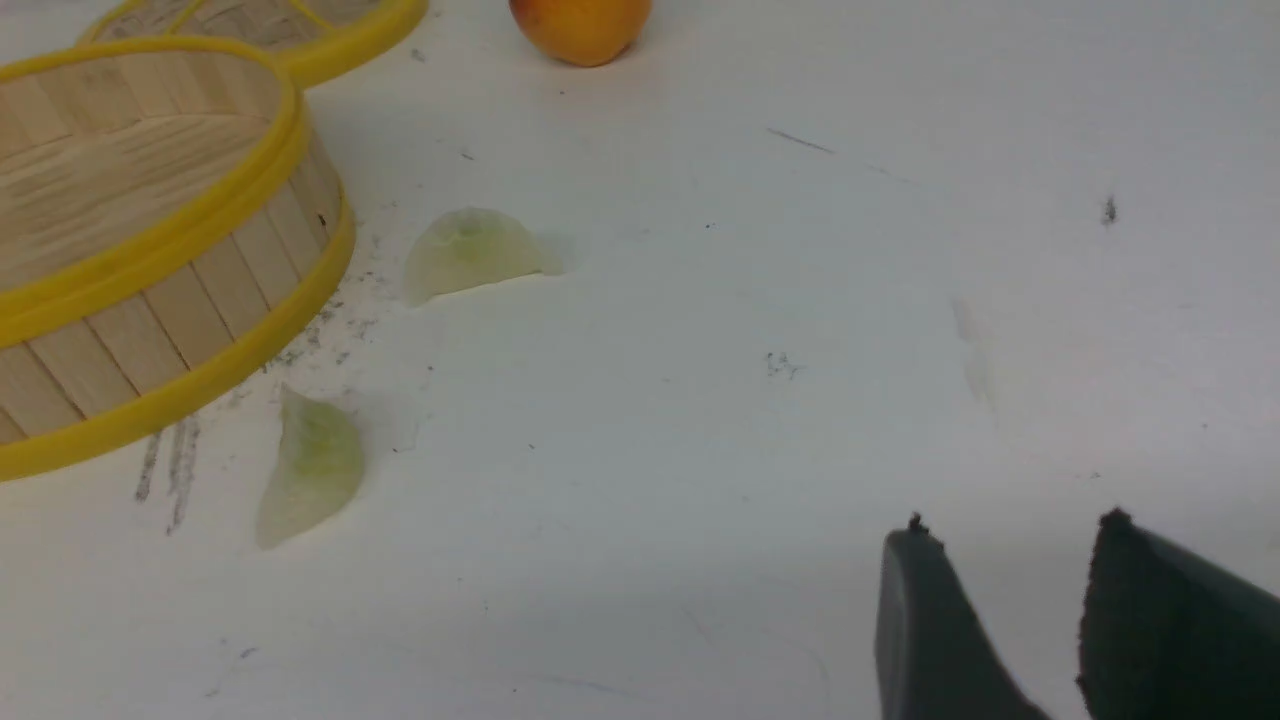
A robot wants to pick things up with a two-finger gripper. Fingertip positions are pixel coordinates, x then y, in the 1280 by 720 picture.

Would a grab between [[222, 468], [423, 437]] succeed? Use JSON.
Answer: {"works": true}

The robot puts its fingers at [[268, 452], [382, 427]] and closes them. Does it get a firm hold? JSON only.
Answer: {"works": true}

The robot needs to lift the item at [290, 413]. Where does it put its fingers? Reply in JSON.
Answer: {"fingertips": [[251, 464], [394, 451]]}

